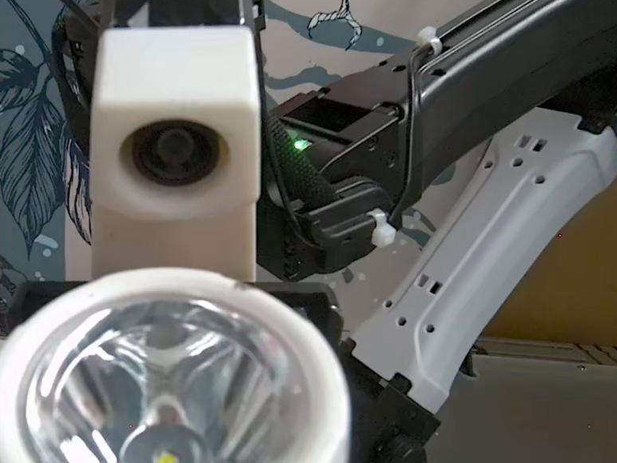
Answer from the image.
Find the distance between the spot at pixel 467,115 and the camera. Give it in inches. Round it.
13 inches

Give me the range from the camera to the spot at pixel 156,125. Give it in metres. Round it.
0.10 metres

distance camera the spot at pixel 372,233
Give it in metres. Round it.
0.27 metres

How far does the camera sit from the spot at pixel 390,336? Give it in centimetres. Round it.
40 centimetres

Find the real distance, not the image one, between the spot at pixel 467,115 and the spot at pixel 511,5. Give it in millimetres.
67 millimetres

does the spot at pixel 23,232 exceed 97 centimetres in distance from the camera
No

